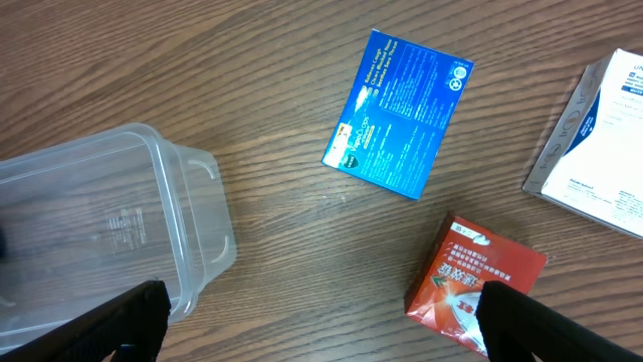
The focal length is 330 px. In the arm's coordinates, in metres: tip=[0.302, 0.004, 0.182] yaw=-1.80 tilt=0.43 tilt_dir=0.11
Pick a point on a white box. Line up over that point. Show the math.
White box: pixel (593, 151)
Going straight down, the gripper lands at: (353, 215)
Error right in the image: about 0.165 m
Error up in the image: about 0.053 m
Image right, in the arm's axes = (cos(yaw), sin(yaw)) = (cos(-1.80), sin(-1.80)) = (-0.227, -0.974)
Image up, in the arm's axes = (-sin(yaw), cos(yaw)) = (0.974, -0.227)
Move = error right * image right + error up * image up = 0.165 * (-0.227, -0.974) + 0.053 * (0.974, -0.227) = (0.014, -0.173) m
New position = tip + move = (0.302, 0.004) + (0.014, -0.173) = (0.316, -0.169) m
Length of the move = sqrt(0.014^2 + (-0.173)^2) = 0.174 m
Lined up to begin with (within 0.02 m)? 0.174 >= 0.02, so no
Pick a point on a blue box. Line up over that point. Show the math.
Blue box: pixel (397, 116)
Going straight down, the gripper lands at: (353, 215)
Error right in the image: about 0.035 m
Error up in the image: about 0.081 m
Image right, in the arm's axes = (cos(yaw), sin(yaw)) = (cos(-1.80), sin(-1.80)) = (-0.227, -0.974)
Image up, in the arm's axes = (-sin(yaw), cos(yaw)) = (0.974, -0.227)
Move = error right * image right + error up * image up = 0.035 * (-0.227, -0.974) + 0.081 * (0.974, -0.227) = (0.071, -0.052) m
New position = tip + move = (0.302, 0.004) + (0.071, -0.052) = (0.373, -0.048) m
Length of the move = sqrt(0.071^2 + (-0.052)^2) = 0.088 m
Lined up to begin with (within 0.02 m)? 0.088 >= 0.02, so no
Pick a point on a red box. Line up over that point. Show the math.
Red box: pixel (472, 282)
Going straight down, the gripper lands at: (353, 215)
Error right in the image: about 0.090 m
Error up in the image: about -0.044 m
Image right, in the arm's axes = (cos(yaw), sin(yaw)) = (cos(-1.80), sin(-1.80)) = (-0.227, -0.974)
Image up, in the arm's axes = (-sin(yaw), cos(yaw)) = (0.974, -0.227)
Move = error right * image right + error up * image up = 0.090 * (-0.227, -0.974) + (-0.044) * (0.974, -0.227) = (-0.063, -0.078) m
New position = tip + move = (0.302, 0.004) + (-0.063, -0.078) = (0.239, -0.074) m
Length of the move = sqrt((-0.063)^2 + (-0.078)^2) = 0.100 m
Lined up to begin with (within 0.02 m)? 0.100 >= 0.02, so no
